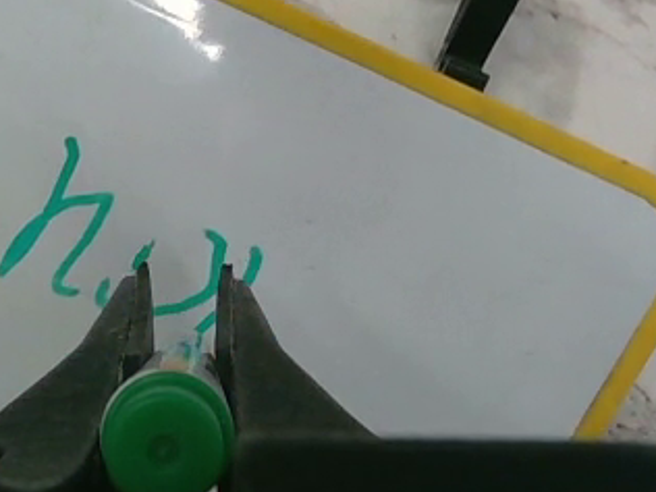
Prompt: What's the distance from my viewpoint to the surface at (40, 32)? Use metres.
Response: 0.169 m

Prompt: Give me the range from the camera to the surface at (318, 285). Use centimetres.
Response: 18.7 cm

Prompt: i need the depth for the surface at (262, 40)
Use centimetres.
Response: 17.2 cm

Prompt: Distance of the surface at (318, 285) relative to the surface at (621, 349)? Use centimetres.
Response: 7.0 cm

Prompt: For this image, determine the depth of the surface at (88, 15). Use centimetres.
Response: 16.9 cm

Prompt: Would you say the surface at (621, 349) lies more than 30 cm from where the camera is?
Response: no

